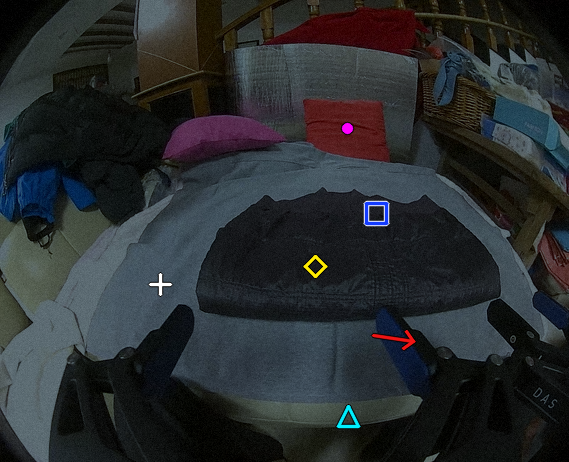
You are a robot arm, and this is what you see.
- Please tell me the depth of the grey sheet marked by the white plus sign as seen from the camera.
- 32.8 centimeters.
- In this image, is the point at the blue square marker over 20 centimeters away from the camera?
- Yes.
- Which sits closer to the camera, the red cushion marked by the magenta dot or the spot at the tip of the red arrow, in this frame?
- The spot at the tip of the red arrow.
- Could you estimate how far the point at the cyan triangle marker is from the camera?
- 18.6 centimeters.
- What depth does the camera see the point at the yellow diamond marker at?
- 27.5 centimeters.
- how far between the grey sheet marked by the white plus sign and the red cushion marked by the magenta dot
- 84.3 centimeters.
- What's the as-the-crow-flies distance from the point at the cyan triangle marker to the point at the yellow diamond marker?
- 19.6 centimeters.
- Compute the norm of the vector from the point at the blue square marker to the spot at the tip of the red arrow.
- 32.2 centimeters.
